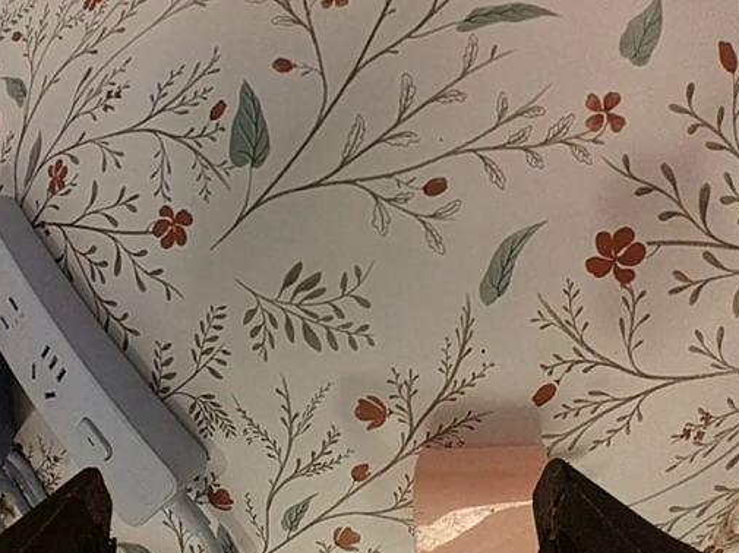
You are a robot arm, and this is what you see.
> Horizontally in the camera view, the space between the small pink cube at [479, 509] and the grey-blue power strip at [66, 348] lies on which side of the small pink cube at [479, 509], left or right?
Left.
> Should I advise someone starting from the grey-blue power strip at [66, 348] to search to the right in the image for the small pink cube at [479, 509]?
Yes.
